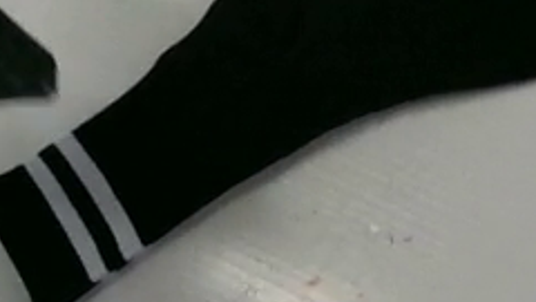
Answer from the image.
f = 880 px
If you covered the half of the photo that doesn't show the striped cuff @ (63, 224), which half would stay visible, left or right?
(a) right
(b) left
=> (b) left
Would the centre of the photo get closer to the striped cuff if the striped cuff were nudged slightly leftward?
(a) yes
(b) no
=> (b) no
